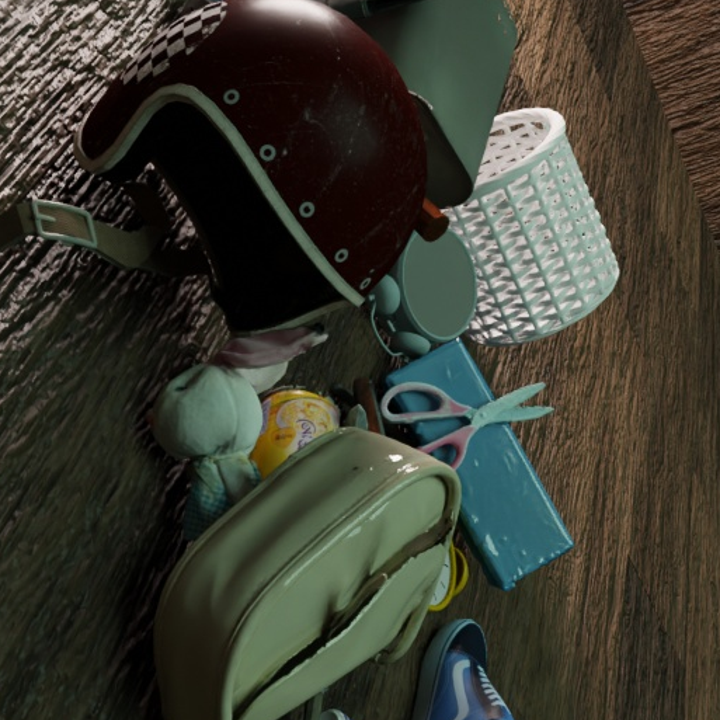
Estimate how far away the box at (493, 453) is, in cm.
125.9
